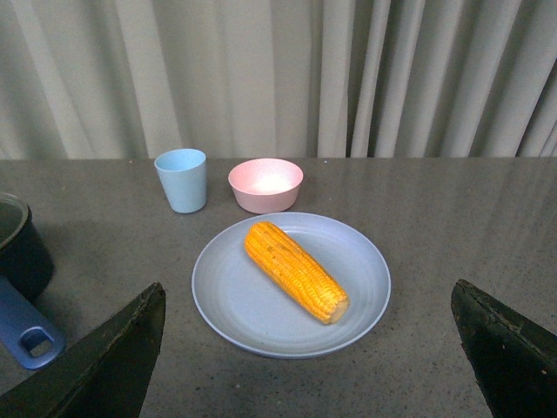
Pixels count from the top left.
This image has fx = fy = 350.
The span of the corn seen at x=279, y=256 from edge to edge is 0.05 meters.
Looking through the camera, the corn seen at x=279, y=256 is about 0.39 meters away.
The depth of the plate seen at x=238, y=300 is 0.39 meters.
